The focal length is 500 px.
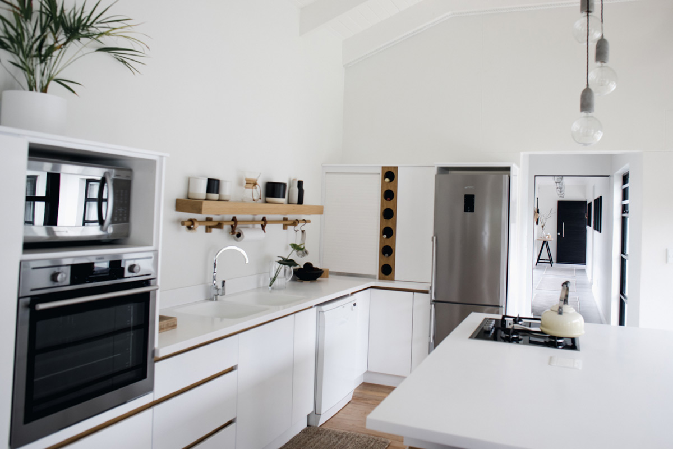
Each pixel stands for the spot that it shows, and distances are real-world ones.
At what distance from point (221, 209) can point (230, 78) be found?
3.12ft

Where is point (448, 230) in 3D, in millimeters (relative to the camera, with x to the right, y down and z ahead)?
(909, 48, 4062)

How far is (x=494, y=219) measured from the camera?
3.95 metres

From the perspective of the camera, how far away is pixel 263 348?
2744 mm

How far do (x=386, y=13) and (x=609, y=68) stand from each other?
9.72 feet

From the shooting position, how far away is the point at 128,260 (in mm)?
1931

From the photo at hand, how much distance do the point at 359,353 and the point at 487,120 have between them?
2.37m

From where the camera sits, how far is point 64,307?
1.69m

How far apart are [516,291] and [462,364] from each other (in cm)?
285

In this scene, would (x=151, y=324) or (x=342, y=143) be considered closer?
(x=151, y=324)

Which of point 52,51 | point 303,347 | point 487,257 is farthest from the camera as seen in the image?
point 487,257

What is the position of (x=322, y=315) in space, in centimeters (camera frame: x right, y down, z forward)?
(-9, 61, 335)

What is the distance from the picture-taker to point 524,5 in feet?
14.5

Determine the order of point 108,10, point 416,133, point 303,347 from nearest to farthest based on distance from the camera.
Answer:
1. point 108,10
2. point 303,347
3. point 416,133

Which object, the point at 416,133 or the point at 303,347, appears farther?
the point at 416,133

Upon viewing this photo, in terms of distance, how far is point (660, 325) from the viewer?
13.8 ft

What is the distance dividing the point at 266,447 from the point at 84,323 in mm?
1557

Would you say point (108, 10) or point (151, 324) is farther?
point (108, 10)

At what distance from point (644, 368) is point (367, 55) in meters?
3.80

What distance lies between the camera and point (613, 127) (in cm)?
421

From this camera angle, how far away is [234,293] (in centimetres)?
344

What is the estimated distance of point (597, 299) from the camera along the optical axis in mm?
8156

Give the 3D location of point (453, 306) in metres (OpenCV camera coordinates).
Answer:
(0.94, 0.66, 4.04)
